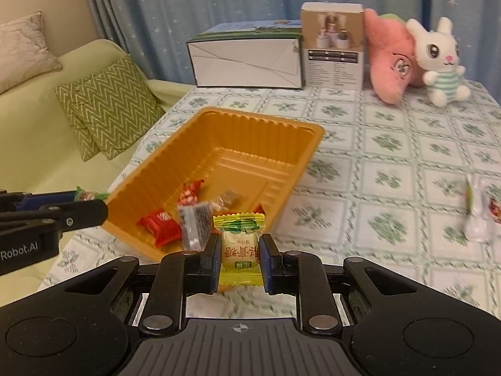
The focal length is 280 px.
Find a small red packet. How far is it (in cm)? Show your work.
Location: (166, 231)
Edges: (153, 235), (172, 218)
Apparent size = sqrt((172 - 153)**2 + (235 - 218)**2) = 25 px
Real size ~ 3.3 cm
Distance = focal length * real size / apparent size = 280 * 3.3 / 25 = 37.0 cm
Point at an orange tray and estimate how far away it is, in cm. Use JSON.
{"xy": [258, 156], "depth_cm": 45.5}
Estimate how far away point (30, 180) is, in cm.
104.6
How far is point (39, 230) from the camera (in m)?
0.11
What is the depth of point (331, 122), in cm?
49.3
